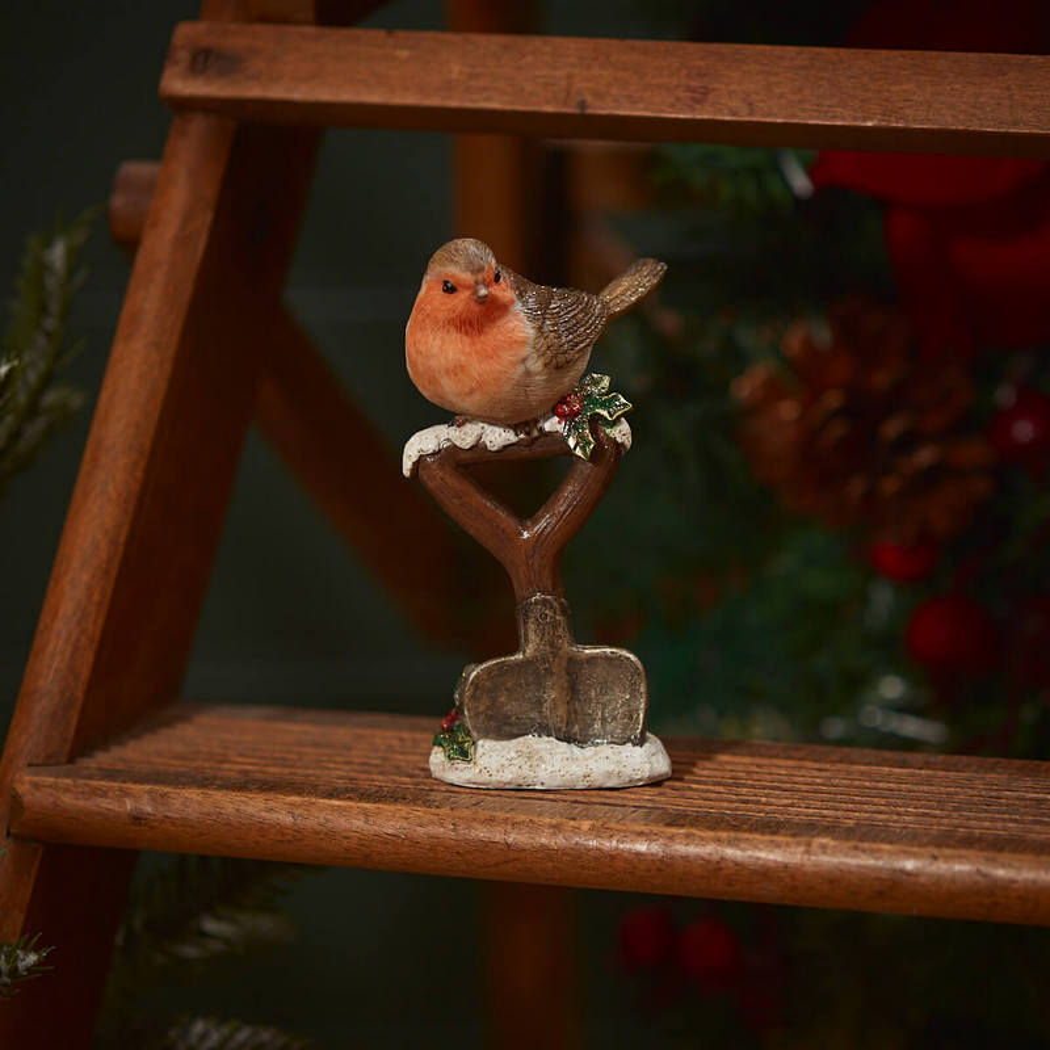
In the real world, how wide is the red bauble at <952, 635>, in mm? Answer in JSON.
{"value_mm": 27}

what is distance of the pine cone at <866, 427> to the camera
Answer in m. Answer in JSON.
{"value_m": 0.584}

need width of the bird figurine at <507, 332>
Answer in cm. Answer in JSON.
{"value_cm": 4.4}

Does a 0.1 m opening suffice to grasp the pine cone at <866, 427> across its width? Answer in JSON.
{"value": true}

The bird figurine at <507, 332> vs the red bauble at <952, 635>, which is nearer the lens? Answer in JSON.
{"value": "bird figurine"}

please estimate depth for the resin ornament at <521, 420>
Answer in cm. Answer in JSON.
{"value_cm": 47.8}

